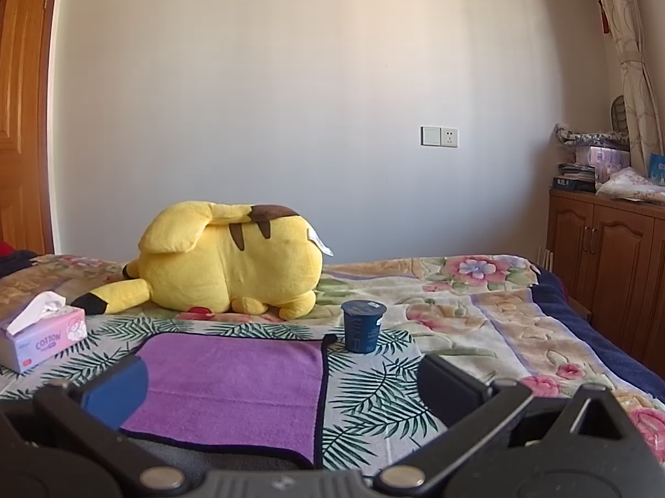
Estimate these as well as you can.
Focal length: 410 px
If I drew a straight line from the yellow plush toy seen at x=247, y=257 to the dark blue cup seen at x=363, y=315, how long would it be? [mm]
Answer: My estimate is 295 mm.
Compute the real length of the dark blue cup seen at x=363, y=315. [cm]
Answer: About 7.8 cm.
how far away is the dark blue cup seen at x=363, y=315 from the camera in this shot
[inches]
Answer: Depth: 22.2 in.
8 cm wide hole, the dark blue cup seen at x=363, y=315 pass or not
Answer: Yes.
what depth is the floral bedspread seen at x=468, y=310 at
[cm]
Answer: I'd say 76.9 cm.
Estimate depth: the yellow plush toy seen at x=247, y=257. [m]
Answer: Somewhere near 0.781 m.
